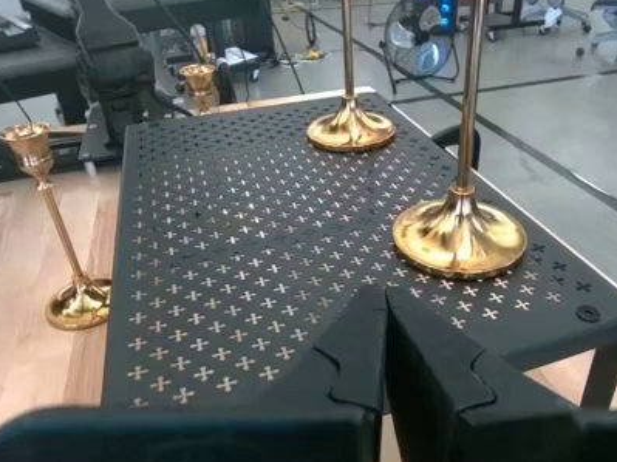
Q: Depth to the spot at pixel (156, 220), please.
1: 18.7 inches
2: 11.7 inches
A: 2
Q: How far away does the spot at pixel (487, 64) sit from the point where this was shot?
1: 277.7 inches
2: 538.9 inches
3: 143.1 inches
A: 3
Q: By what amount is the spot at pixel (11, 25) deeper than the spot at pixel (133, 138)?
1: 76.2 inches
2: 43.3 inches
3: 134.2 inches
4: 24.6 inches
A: 4
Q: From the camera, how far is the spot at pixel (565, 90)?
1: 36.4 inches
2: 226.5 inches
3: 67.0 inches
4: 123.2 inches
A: 4
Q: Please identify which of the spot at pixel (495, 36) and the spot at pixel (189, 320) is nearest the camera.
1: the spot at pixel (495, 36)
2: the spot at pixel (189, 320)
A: 2
